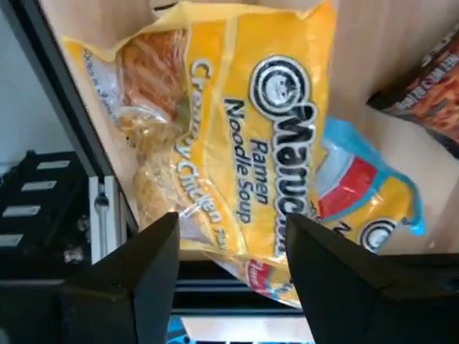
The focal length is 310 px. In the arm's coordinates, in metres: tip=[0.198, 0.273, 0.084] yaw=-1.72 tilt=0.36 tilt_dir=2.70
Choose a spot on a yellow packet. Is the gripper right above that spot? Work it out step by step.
Yellow packet: pixel (229, 133)
Where the gripper would land: (237, 171)
Offset right in the picture ≈ -0.005 m
Offset up in the picture ≈ 0.017 m
Picture right, in the arm's axes = (cos(yaw), sin(yaw)) = (cos(-1.72), sin(-1.72)) = (-0.149, -0.989)
Picture up, in the arm's axes = (-sin(yaw), cos(yaw)) = (0.989, -0.149)
Move = offset right * picture right + offset up * picture up = -0.005 * (-0.149, -0.989) + 0.017 * (0.989, -0.149) = (0.018, 0.002) m
New position = tip + move = (0.198, 0.273) + (0.018, 0.002) = (0.216, 0.275) m
Length of the move = sqrt(0.018^2 + 0.002^2) = 0.018 m
Lined up (within 0.02 m)? 0.018 < 0.02, so yes
